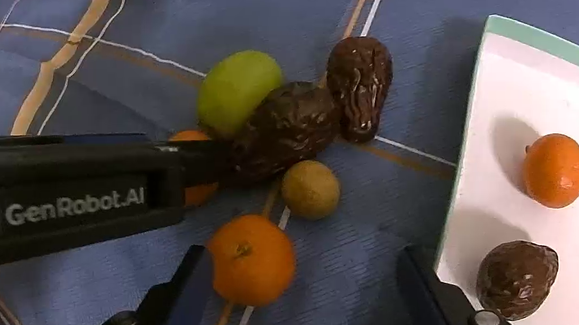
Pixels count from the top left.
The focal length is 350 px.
How big is the round green fruit seen at column 235, row 86 along its longest side?

about 48 millimeters

Can you estimate how wide the small tan nut-like fruit seen at column 311, row 191 actually is?

about 25 millimeters

In this image, which is closer: the white tray or the round orange seen at column 251, row 252?

the round orange

